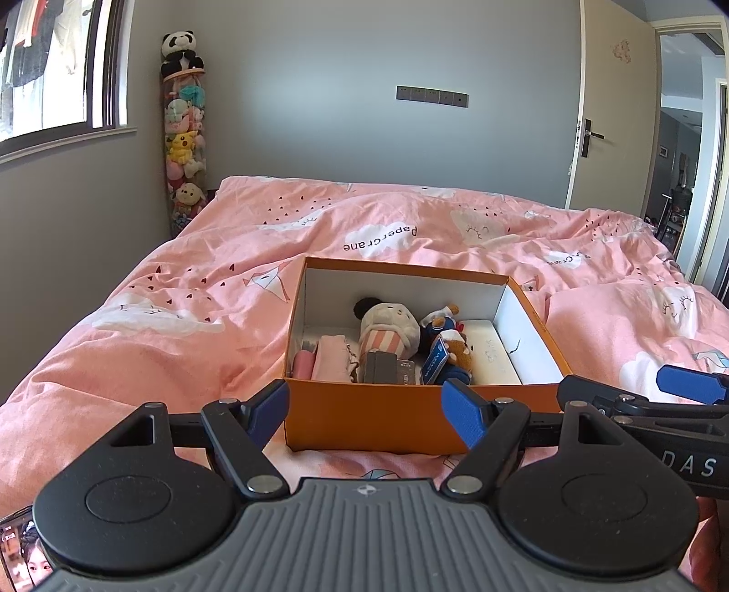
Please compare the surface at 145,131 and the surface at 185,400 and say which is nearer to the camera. surface at 185,400
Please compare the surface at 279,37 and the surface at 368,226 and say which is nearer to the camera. surface at 368,226
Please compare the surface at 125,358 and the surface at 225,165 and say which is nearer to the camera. surface at 125,358
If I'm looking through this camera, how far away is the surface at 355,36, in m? 1.42
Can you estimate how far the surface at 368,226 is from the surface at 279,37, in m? 1.48
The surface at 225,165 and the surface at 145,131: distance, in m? 0.54
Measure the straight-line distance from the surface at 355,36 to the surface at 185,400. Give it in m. 1.89
